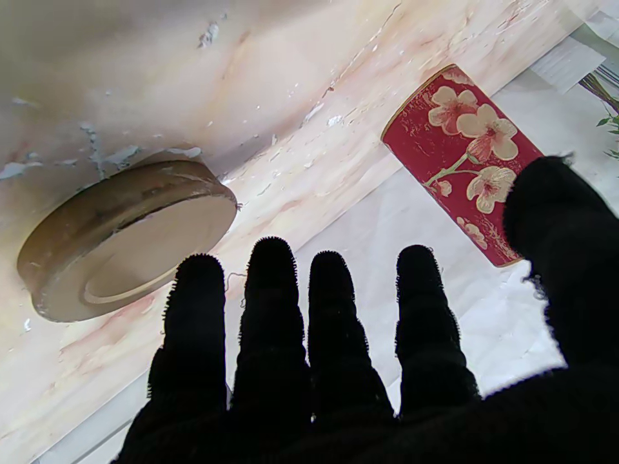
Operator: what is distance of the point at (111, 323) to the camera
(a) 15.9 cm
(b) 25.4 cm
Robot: b
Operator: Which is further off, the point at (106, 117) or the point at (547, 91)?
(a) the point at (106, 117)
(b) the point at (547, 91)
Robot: b
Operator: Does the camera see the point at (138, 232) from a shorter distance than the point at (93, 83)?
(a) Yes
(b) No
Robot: b
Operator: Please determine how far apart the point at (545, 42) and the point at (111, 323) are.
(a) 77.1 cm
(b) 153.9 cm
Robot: a
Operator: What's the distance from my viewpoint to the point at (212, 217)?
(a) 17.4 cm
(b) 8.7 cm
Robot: a
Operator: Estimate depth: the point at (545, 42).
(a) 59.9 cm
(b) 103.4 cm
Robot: a
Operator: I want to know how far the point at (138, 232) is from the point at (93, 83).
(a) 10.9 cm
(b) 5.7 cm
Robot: b
